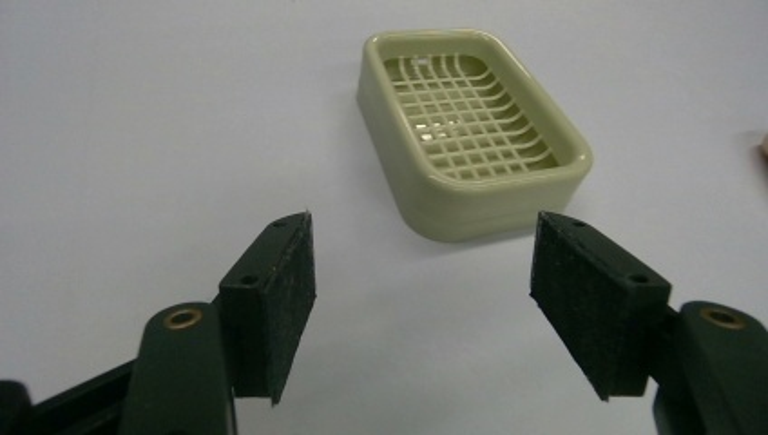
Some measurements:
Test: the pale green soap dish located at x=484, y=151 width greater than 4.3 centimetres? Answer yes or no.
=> Yes.
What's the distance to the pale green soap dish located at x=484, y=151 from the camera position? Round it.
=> About 19 centimetres.
